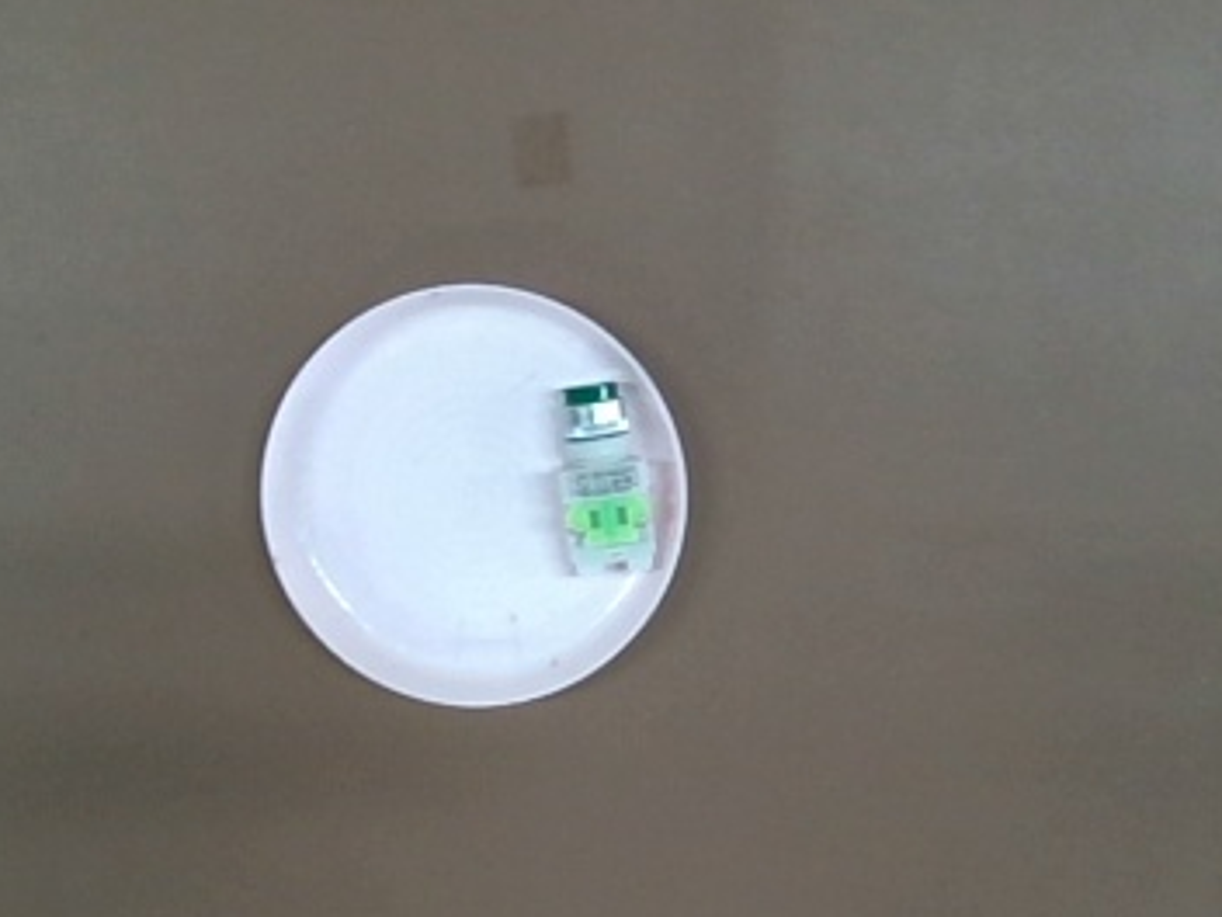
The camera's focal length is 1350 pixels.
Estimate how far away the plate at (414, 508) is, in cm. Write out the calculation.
Real size ≈ 18.6 cm
Edges: (262, 496), (685, 496)
Size in pixels = 685 − 262 = 423 px
Depth = focal length × real size ÷ size in pixels = 1350 × 18.6 ÷ 423 = 59.4 cm
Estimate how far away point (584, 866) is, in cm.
62.9
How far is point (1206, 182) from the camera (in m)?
0.569
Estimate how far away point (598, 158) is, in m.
0.575
